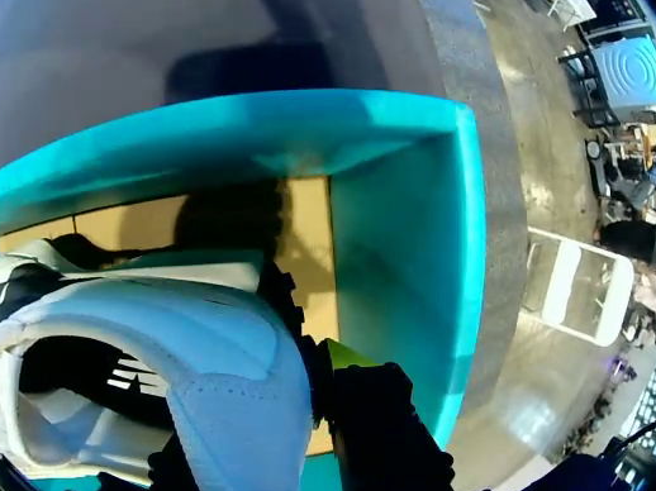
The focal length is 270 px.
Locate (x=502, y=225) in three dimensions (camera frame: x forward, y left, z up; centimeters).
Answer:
(24.9, -19.2, 2.0)

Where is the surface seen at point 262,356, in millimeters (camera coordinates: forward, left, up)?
(67, 17, -30)

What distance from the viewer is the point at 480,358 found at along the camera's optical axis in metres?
0.271

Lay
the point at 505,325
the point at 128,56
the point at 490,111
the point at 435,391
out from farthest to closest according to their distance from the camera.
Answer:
the point at 505,325, the point at 490,111, the point at 128,56, the point at 435,391

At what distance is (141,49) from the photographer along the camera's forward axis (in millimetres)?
136

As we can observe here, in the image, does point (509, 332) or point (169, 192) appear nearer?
point (169, 192)

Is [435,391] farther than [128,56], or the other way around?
[128,56]

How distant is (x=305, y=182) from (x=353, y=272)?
0.072 m

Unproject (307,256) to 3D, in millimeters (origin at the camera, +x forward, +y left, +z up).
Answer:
(195, 15, -8)

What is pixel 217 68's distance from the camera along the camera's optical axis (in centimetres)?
15.9

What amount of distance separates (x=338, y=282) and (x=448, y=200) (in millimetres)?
134

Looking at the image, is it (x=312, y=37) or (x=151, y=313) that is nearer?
(x=151, y=313)

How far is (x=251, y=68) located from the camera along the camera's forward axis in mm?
166

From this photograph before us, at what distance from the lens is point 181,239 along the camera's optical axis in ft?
0.558

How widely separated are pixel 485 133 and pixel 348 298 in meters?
0.222

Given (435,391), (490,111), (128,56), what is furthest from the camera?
(490,111)

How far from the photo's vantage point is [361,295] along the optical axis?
163mm

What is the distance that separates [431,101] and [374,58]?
0.178m

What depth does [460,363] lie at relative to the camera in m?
0.085

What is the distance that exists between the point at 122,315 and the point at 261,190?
13.8cm

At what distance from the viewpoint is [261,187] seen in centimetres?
18.1

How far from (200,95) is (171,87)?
2.7 cm

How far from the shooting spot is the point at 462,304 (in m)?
0.081
